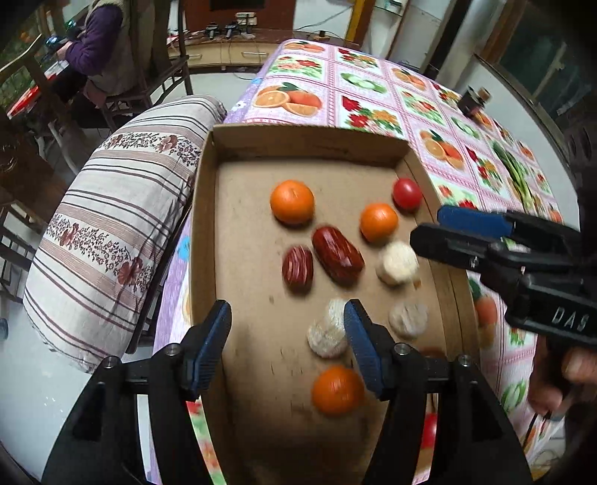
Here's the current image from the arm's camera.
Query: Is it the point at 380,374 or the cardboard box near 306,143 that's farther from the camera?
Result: cardboard box near 306,143
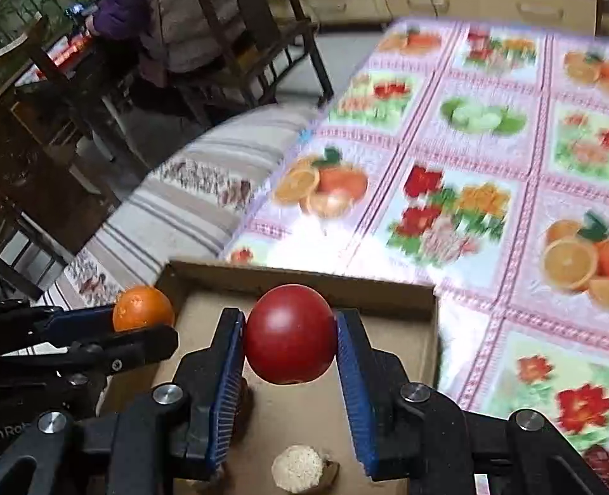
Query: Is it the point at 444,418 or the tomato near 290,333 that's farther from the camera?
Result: tomato near 290,333
